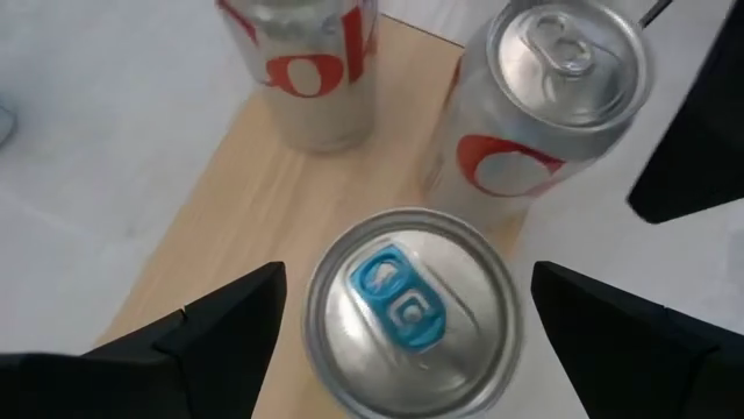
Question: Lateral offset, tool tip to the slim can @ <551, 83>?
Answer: Right by 0.05 meters.

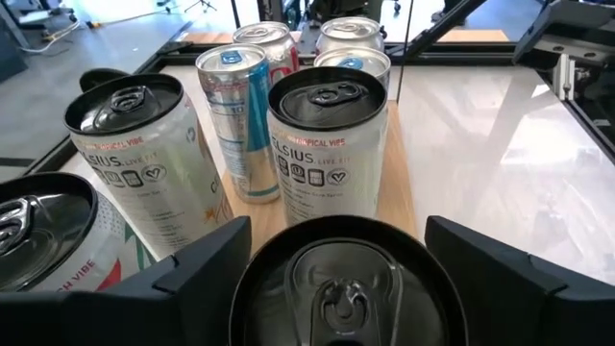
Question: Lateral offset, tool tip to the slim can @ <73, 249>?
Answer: Left by 0.08 meters.

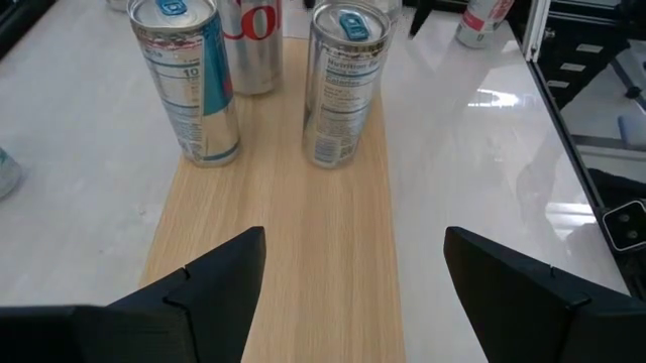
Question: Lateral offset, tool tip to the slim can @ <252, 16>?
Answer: Left by 0.08 meters.

